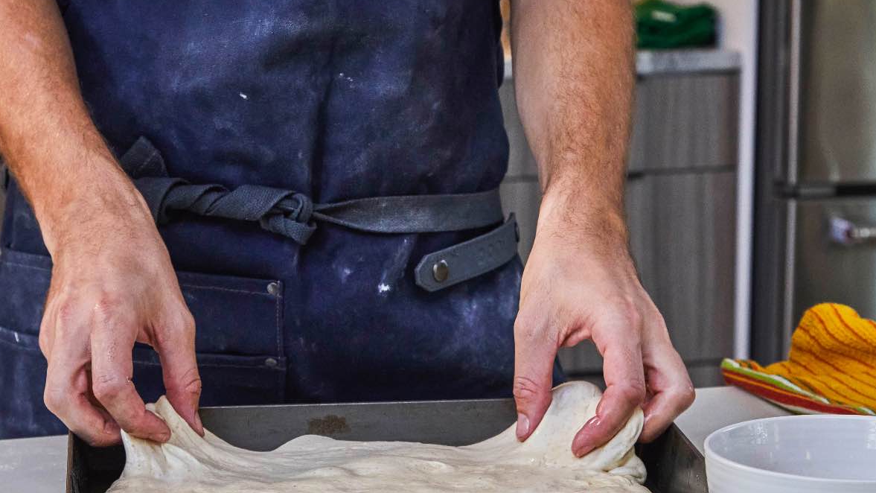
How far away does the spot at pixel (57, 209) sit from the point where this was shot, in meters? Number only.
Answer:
1.56
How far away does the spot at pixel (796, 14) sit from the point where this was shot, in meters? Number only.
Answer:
3.08
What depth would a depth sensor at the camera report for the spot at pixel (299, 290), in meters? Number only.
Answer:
1.78
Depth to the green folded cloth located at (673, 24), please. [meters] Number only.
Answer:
3.22
